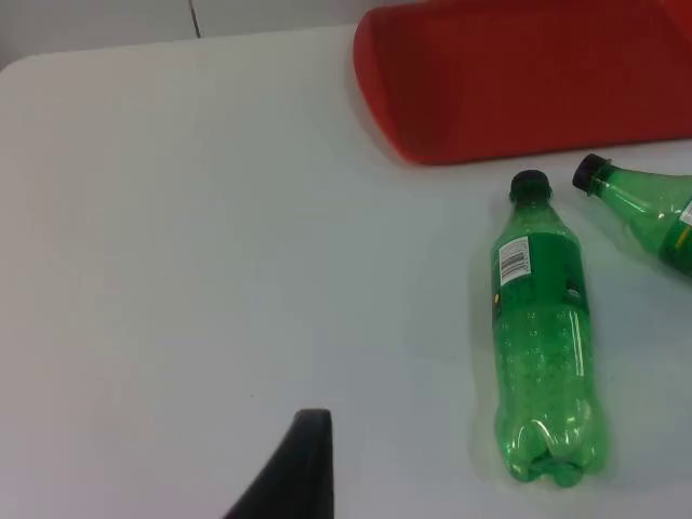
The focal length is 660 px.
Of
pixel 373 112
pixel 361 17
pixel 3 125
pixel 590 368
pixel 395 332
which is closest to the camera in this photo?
pixel 590 368

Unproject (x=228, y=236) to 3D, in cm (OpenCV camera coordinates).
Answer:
(-9.9, -2.9, 54.2)

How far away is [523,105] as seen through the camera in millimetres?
629

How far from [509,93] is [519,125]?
4.9cm

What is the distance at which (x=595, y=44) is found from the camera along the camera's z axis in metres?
0.687

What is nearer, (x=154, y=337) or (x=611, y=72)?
(x=154, y=337)

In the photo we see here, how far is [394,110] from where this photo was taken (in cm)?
61.6

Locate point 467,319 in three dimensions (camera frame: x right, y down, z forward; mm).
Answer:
(85, 35, 481)

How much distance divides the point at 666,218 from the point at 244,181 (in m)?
0.338

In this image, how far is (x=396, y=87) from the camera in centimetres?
65.1

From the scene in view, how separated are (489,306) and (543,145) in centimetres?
18.1

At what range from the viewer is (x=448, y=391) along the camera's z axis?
44.4 cm

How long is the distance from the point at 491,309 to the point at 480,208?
10.5cm

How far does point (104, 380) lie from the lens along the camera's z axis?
46.0 cm

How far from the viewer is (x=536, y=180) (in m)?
0.512

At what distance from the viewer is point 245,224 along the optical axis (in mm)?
550

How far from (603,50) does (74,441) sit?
0.604 metres

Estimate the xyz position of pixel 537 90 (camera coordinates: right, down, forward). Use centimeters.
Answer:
(18.1, -17.5, 64.3)

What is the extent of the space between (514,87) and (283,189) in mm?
253

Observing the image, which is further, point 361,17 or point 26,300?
point 361,17

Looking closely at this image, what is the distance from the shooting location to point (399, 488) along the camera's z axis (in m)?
0.404

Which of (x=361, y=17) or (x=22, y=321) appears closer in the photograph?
(x=22, y=321)

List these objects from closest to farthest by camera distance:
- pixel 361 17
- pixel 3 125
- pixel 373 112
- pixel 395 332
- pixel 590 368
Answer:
1. pixel 590 368
2. pixel 395 332
3. pixel 373 112
4. pixel 3 125
5. pixel 361 17
